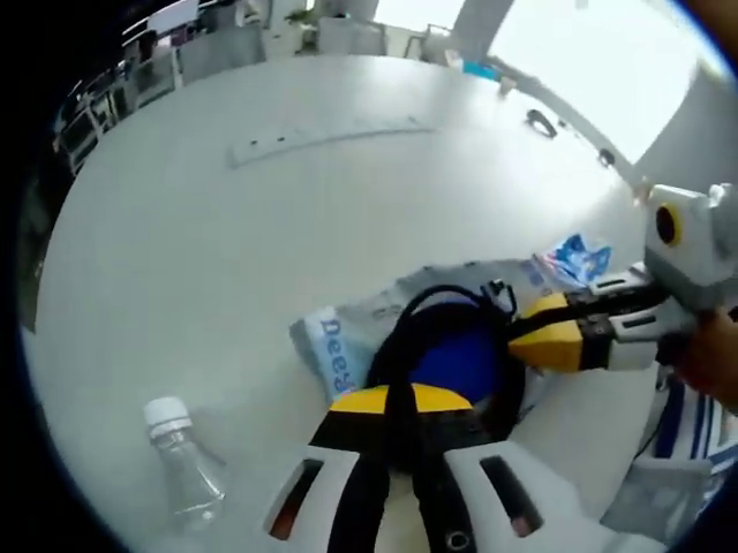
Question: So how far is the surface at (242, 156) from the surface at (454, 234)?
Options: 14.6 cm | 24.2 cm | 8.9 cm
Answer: 24.2 cm

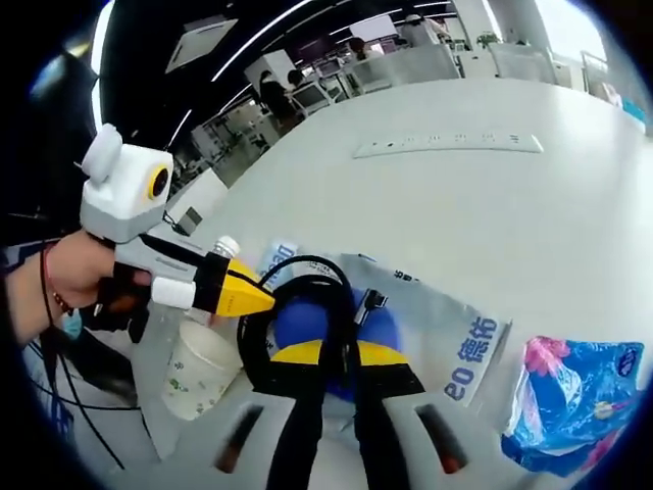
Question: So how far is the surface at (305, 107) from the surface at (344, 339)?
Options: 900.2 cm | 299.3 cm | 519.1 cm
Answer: 299.3 cm

